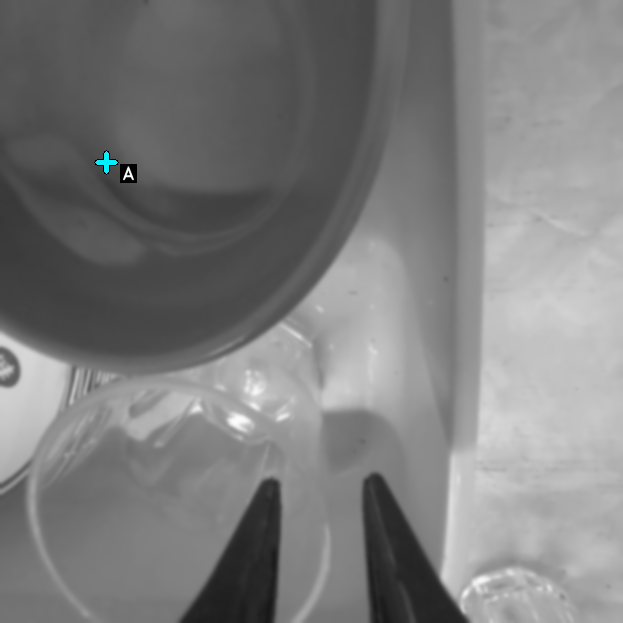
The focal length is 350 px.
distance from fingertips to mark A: 10.5 centimeters.
